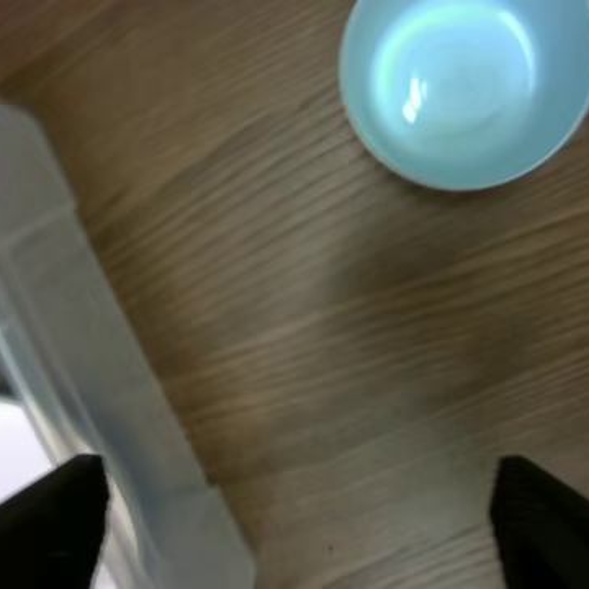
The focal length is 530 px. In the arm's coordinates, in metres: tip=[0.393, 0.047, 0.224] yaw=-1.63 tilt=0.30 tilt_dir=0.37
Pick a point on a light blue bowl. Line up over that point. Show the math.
Light blue bowl: pixel (472, 72)
Where the gripper would land: (343, 292)
Gap right in the image ≈ 0.069 m
Gap up in the image ≈ 0.124 m
Image right, in the arm's axes = (cos(yaw), sin(yaw)) = (cos(-1.63), sin(-1.63)) = (-0.059, -0.998)
Image up, in the arm's axes = (-sin(yaw), cos(yaw)) = (0.998, -0.059)
Move = gap right * image right + gap up * image up = 0.069 * (-0.059, -0.998) + 0.124 * (0.998, -0.059) = (0.120, -0.076) m
Goal = tip + move = (0.393, 0.047) + (0.120, -0.076) = (0.513, -0.029) m
Length of the move = sqrt(0.120^2 + (-0.076)^2) = 0.142 m
Lined up before the move (within 0.02 m)? 0.142 >= 0.02, so no
